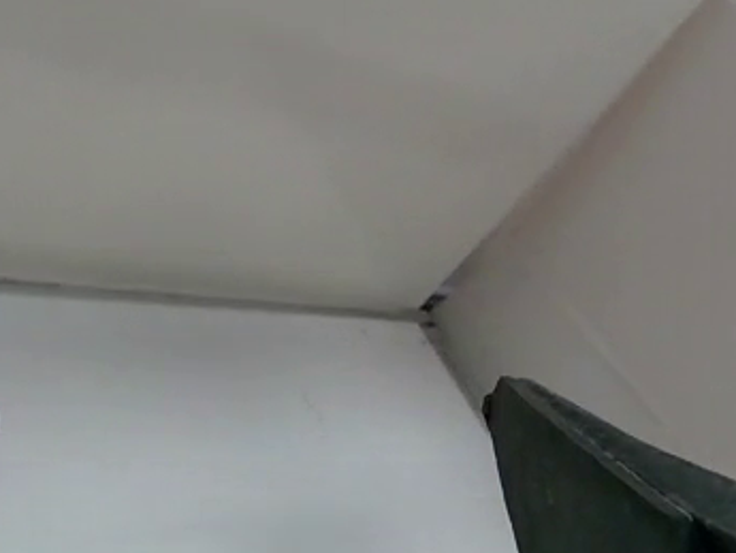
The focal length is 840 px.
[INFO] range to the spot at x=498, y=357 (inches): 43.8
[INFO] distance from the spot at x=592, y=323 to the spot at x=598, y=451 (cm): 94.8
